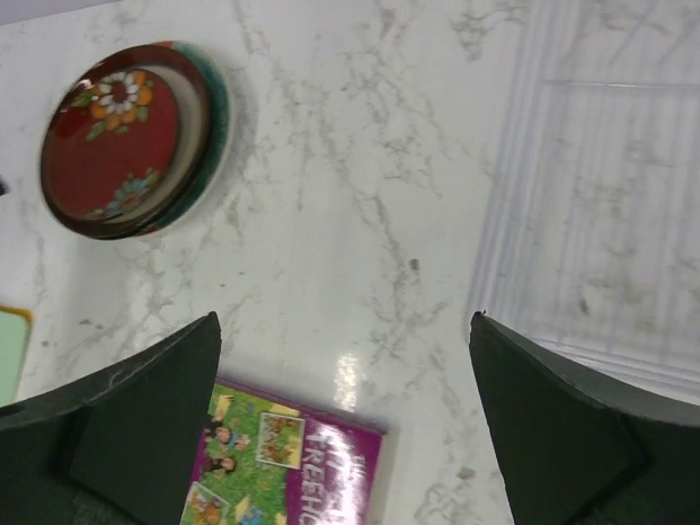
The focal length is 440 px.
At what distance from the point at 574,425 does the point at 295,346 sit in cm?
32.1

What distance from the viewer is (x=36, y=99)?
56.1 centimetres

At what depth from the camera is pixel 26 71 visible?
57.7cm

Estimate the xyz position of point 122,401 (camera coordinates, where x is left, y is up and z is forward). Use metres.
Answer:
(0.044, -0.027, 0.085)

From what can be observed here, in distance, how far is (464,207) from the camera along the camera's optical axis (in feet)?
1.179

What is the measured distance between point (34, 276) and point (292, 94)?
0.367 metres

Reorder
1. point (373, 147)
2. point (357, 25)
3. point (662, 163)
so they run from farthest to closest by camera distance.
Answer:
point (357, 25) → point (373, 147) → point (662, 163)

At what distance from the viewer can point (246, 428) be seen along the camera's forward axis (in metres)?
0.362

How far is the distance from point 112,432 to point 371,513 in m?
0.297

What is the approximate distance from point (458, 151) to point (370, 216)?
92 millimetres

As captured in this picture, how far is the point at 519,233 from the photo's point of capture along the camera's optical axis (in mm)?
342

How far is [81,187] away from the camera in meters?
0.425

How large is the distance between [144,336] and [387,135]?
30.8 centimetres

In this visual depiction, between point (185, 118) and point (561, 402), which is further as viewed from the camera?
point (185, 118)

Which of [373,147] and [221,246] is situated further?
[221,246]

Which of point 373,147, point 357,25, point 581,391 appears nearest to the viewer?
point 581,391

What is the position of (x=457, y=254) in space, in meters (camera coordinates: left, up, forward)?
(-0.086, 0.007, 0.355)

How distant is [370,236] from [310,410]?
0.153 meters

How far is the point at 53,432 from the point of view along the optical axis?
66 mm

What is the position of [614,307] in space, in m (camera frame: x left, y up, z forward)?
(-0.189, -0.032, 0.312)

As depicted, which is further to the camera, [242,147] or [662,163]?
[242,147]

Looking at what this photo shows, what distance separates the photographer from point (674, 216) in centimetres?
31.0

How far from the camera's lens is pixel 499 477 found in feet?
1.041
